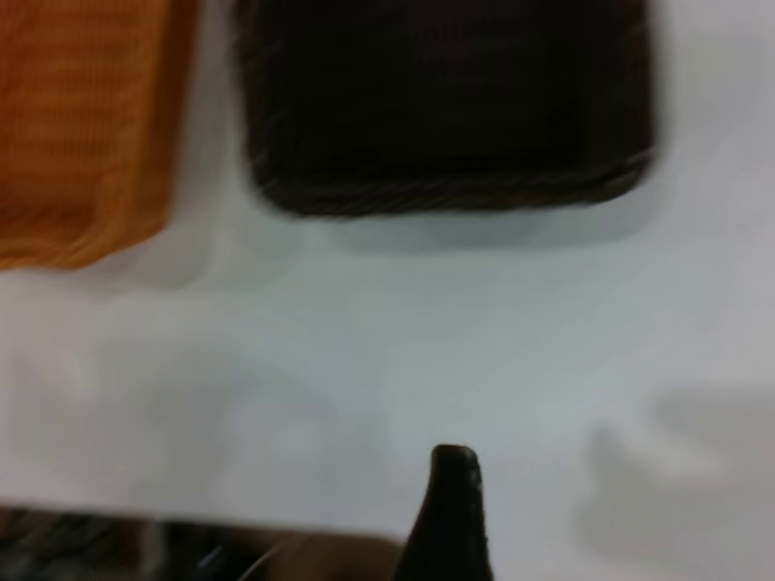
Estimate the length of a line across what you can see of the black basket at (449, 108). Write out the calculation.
Physical span: about 21.0 cm
Edge pixels: (245, 108), (652, 108)
Span in the image = 652 - 245 = 407 px
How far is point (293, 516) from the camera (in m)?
0.445
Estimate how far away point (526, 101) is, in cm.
42.8
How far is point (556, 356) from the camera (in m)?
0.410
